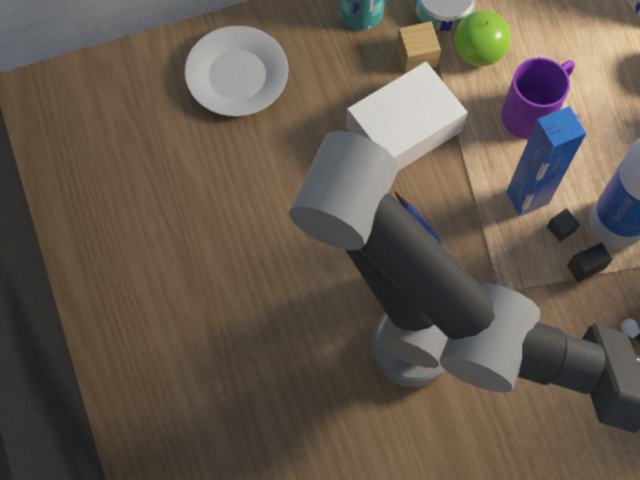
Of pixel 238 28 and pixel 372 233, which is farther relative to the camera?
pixel 238 28

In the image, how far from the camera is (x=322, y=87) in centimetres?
153.1

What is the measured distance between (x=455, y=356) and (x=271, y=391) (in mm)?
365

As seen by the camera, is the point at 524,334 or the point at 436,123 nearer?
the point at 524,334

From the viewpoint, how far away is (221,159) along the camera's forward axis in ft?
4.882

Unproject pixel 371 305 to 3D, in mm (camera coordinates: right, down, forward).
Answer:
(67, 86, 1414)

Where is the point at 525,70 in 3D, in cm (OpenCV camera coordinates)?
(27.8, -22.9, 146.2)

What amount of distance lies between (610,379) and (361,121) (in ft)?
1.724

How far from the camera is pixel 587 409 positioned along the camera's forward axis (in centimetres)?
136.7

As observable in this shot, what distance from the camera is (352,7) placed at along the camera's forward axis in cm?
151.3

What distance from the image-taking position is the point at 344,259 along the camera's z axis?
143.7 centimetres

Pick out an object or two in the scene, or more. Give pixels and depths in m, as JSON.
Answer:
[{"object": "box", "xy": [545, 160], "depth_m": 1.301}, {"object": "block", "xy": [589, 262], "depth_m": 1.397}]

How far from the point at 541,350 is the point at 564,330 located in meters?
0.333

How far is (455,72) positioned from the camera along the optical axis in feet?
5.054

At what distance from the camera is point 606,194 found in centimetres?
137.6

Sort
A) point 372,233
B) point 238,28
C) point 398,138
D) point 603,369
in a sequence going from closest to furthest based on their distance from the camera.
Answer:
point 372,233, point 603,369, point 398,138, point 238,28

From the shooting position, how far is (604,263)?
1.398 metres

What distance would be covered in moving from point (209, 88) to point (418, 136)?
0.307 m
